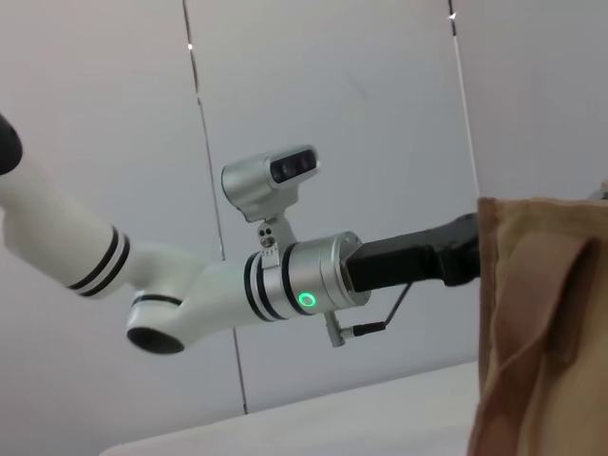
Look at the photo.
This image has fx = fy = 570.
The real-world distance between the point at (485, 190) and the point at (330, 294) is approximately 0.526 m.
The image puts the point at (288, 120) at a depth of 0.825 m.
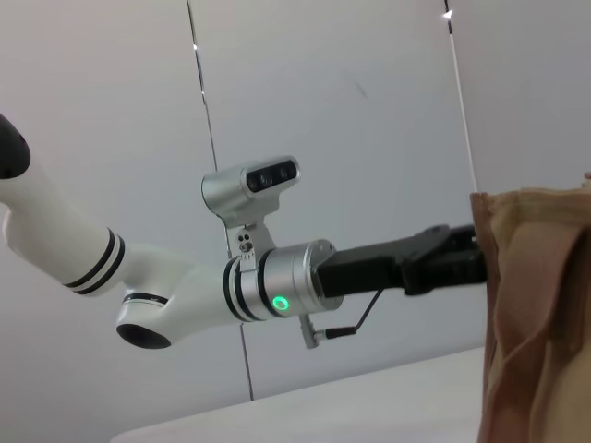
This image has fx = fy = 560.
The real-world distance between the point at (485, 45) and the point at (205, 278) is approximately 0.585 m.
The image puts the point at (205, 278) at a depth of 0.474 m.
